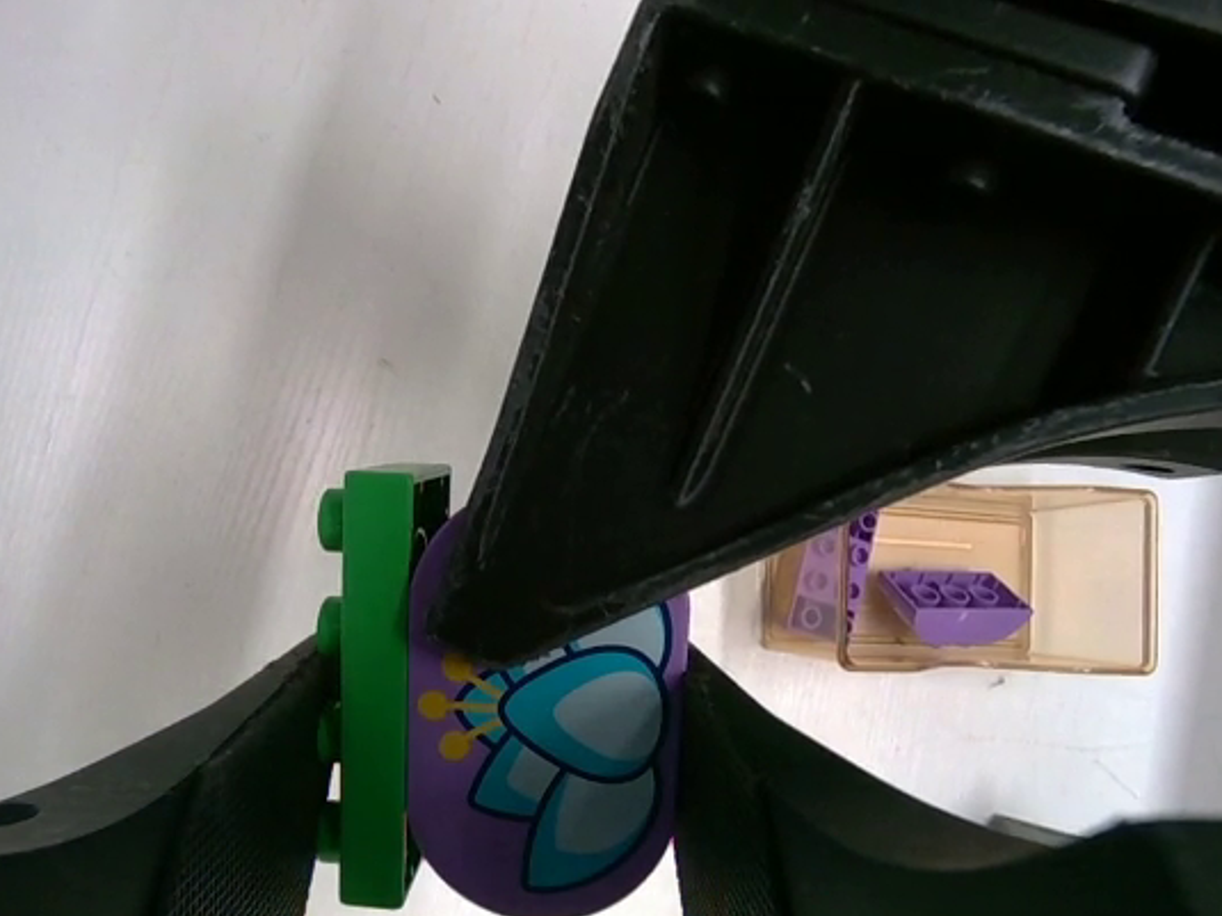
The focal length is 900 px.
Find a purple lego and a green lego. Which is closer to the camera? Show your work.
Purple lego: pixel (951, 606), depth ~ 39.8 cm
Green lego: pixel (387, 510), depth ~ 12.2 cm
Compare the depths: 12.2 < 39.8
Closer to the camera: green lego
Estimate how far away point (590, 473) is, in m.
0.109
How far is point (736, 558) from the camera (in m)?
0.107
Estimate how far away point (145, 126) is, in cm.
33.7
